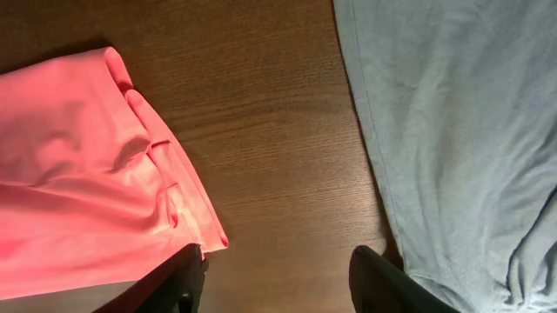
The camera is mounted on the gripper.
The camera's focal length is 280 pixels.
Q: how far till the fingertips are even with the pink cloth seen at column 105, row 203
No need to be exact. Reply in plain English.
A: Roughly 128 millimeters.
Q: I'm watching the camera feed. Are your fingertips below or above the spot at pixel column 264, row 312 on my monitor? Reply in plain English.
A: The fingertips appear above the spot at pixel column 264, row 312 in the image.
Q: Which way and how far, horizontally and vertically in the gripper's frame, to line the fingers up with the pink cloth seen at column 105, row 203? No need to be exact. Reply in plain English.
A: Go 146 millimeters to the left and 66 millimeters down.
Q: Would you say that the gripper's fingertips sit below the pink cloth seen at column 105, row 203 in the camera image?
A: Yes.
